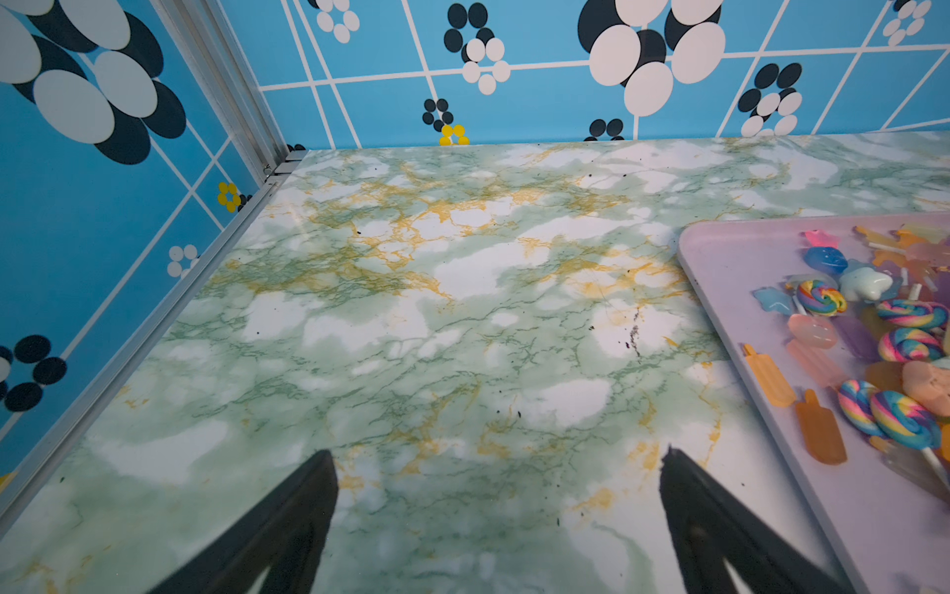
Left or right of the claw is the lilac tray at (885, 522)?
right
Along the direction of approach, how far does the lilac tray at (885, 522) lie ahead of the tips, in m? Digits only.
0.023
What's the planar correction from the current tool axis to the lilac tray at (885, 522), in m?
right 0.175, then down 0.070
